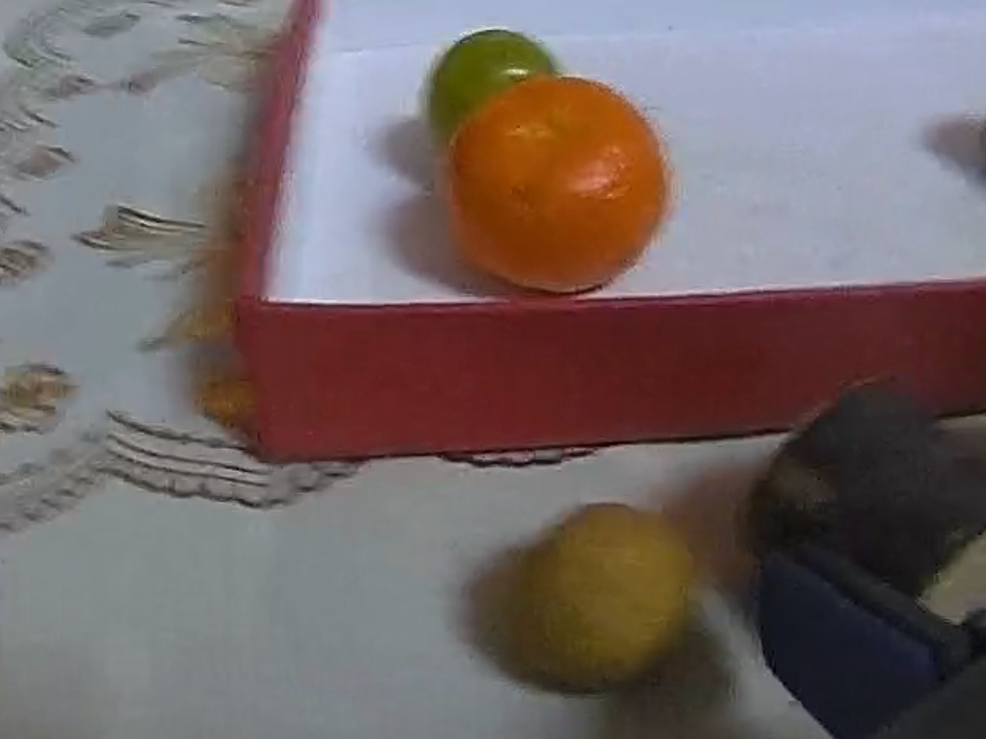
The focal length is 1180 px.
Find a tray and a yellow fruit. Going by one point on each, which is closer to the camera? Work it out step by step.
Tray: at (885, 352), depth ~ 18.6 cm
Yellow fruit: at (598, 597), depth ~ 15.1 cm
Comparison: 15.1 < 18.6
Answer: yellow fruit
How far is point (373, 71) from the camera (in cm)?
33.7
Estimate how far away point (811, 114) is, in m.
0.296
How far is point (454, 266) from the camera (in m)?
0.252
